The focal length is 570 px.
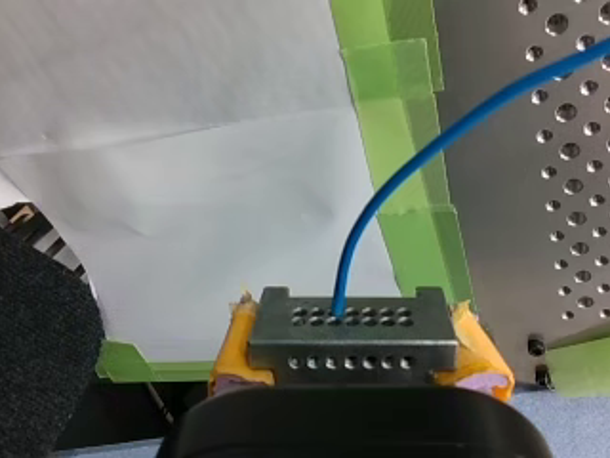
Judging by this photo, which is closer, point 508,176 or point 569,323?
point 508,176

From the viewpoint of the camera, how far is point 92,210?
41.1 cm

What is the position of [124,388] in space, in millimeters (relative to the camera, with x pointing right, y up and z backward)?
(-242, -215, -789)

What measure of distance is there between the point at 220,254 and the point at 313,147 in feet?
0.384

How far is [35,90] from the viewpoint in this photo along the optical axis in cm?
35.2

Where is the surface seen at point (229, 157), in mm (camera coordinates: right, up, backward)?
(-42, 40, -329)

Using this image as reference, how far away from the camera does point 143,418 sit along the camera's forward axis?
0.816 metres

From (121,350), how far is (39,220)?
0.125 meters

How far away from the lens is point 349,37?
257 mm

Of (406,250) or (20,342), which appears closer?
(406,250)

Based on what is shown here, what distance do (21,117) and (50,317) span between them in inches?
6.00

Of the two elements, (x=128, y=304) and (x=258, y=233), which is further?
(x=128, y=304)

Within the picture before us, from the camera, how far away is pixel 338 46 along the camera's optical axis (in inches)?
10.35

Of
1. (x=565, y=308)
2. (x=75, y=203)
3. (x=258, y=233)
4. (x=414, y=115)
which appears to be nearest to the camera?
(x=414, y=115)

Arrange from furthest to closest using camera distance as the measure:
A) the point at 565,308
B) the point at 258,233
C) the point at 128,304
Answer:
1. the point at 128,304
2. the point at 258,233
3. the point at 565,308

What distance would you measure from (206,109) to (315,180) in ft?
0.226

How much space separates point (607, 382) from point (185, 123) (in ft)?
0.956

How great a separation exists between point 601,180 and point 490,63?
7.9 cm

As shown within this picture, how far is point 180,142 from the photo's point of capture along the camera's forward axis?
0.337m

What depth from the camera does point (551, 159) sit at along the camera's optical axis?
266 millimetres

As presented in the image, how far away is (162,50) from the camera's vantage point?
301 millimetres

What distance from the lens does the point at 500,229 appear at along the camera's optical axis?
0.985 ft

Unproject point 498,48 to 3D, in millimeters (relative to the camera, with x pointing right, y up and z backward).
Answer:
(82, 76, -242)
